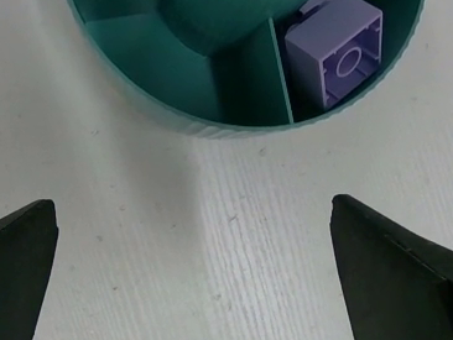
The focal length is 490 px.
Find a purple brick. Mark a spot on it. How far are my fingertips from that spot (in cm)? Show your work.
Where the fingertips would meet: pixel (193, 209), depth: about 14.9 cm
Purple brick: pixel (333, 48), depth: about 17.3 cm
Forward = object depth - fingertip depth = 17.3 - 14.9 = 2.4 cm
Right of the fingertips: about 4.9 cm
Down from the fingertips: about -5.4 cm
Straight-line distance = sqrt(forward^2 + right^2 + down^2) = sqrt(2.4^2 + 4.9^2 + (-5.4)^2) = 7.7 cm
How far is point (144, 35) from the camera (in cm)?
24.8
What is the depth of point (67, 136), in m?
0.265
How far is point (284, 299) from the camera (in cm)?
28.0
